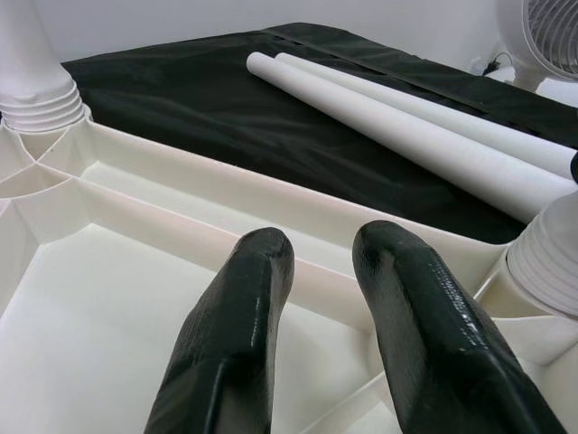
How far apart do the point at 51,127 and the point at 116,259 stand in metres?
0.099

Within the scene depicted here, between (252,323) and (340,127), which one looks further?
(340,127)

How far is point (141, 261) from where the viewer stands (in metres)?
0.211

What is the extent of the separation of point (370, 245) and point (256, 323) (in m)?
0.039

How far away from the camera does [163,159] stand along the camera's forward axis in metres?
0.244

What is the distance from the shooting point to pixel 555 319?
0.518 feet

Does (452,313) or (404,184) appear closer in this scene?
(452,313)

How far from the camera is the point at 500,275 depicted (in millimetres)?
177

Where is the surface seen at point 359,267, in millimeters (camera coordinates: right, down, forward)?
(18, 14, 98)

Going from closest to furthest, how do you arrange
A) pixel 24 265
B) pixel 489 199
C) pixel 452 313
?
pixel 452 313 < pixel 24 265 < pixel 489 199

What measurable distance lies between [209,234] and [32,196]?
0.102 metres

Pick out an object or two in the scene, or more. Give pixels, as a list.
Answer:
- tabletop (108,307)

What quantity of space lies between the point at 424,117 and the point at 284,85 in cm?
16.2

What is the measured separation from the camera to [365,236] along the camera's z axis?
9.3 cm

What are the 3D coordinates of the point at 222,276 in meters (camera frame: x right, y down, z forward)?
(-0.014, 0.012, 0.070)

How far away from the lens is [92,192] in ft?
0.703

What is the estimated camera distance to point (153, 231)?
0.694ft

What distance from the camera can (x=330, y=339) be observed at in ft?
0.569
